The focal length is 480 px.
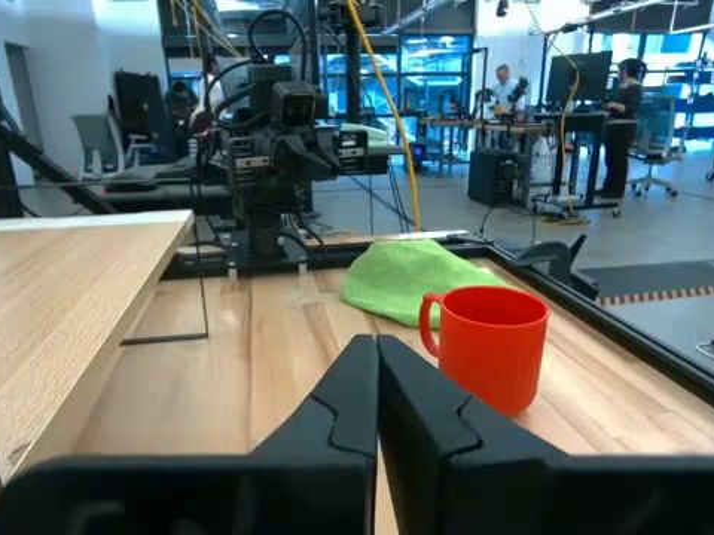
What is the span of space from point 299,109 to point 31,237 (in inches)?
12.74

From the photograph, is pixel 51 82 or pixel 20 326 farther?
pixel 51 82

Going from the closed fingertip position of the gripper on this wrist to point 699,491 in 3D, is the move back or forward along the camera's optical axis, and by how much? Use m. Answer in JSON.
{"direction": "back", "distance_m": 0.072}

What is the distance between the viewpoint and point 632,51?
4487 mm

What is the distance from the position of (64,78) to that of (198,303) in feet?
14.580

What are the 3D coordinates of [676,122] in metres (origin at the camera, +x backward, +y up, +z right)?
(-4.601, 1.358, 2.980)

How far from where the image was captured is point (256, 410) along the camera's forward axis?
41.6cm

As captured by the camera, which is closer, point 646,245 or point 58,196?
point 58,196

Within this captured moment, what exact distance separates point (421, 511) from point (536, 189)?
186.92 inches

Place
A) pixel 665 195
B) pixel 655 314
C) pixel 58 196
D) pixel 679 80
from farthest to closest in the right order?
pixel 665 195, pixel 679 80, pixel 655 314, pixel 58 196

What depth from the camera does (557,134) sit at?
4.246m

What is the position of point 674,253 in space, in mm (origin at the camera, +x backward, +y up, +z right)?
(-3317, 95, 2140)

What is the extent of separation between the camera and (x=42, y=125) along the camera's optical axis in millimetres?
4117

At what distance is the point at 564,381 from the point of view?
468 millimetres

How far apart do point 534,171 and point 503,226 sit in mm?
868

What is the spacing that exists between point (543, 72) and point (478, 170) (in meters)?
1.005

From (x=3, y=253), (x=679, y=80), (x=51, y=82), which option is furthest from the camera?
(x=679, y=80)

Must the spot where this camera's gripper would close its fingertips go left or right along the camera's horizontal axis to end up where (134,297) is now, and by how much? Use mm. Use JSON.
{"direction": "left", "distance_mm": 135}

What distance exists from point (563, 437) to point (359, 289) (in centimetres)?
34.1

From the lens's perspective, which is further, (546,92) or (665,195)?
(665,195)

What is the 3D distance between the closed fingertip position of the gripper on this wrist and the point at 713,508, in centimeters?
7.4

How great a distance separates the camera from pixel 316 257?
801 millimetres

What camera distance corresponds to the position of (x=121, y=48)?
398.8 centimetres

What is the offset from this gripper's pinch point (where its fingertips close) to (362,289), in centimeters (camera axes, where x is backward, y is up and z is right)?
(-55.7, -1.1, 0.0)

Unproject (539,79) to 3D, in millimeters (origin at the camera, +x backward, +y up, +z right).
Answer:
(-4604, 1774, 1711)

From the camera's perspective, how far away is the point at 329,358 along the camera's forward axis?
0.503 m

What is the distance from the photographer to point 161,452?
364 mm
